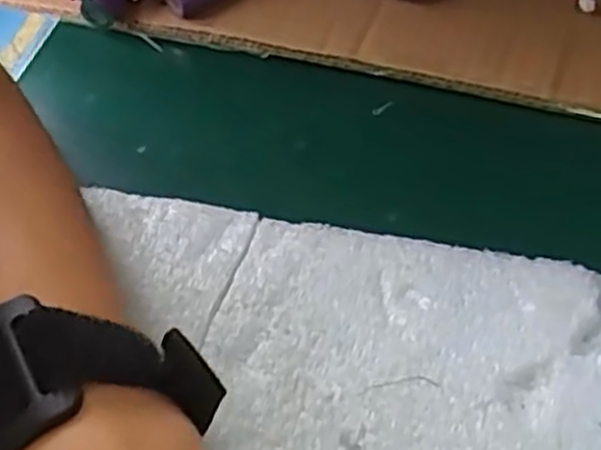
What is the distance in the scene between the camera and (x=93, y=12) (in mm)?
380

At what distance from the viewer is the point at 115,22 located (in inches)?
15.21

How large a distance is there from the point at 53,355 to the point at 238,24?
217 mm

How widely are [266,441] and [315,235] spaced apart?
7.7cm

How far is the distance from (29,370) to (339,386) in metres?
0.10

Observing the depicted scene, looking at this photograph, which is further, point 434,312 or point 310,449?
point 434,312

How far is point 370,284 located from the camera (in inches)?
10.87

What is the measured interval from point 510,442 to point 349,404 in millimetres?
46

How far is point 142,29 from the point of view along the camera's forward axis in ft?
1.25

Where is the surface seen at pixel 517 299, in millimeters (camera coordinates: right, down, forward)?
(69, 23, 270)

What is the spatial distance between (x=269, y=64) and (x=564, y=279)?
0.16 metres

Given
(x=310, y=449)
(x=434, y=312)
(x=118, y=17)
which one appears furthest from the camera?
(x=118, y=17)

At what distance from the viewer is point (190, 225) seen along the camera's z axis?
29.6 centimetres

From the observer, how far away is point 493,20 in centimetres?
36.8

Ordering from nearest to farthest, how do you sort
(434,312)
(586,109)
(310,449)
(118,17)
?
(310,449)
(434,312)
(586,109)
(118,17)

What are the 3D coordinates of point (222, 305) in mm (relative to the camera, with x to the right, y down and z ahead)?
(-26, 26, 274)

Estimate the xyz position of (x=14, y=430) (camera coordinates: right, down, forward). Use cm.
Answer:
(-6.5, 4.6, 18.6)

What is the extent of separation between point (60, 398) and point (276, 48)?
21.8 centimetres

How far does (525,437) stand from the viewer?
240 mm

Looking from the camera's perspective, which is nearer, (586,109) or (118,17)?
(586,109)

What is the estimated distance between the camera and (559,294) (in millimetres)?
270

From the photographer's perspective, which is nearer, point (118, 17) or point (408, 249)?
point (408, 249)

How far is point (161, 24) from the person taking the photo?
38.1 centimetres
